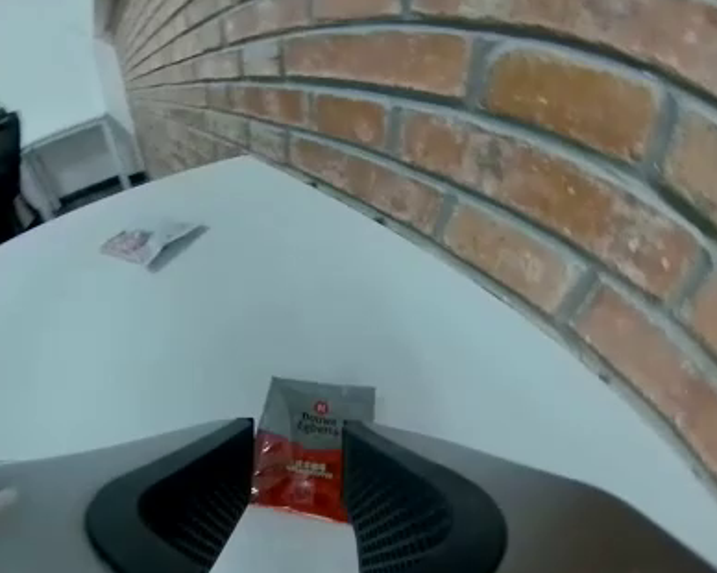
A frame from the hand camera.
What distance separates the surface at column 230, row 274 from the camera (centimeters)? 21.4 centimeters
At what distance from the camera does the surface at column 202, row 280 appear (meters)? 0.205 meters
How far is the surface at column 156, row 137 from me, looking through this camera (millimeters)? 1086 millimeters
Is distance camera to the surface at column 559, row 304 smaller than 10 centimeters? No
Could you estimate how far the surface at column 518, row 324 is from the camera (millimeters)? 214 millimeters
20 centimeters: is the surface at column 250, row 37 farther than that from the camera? Yes
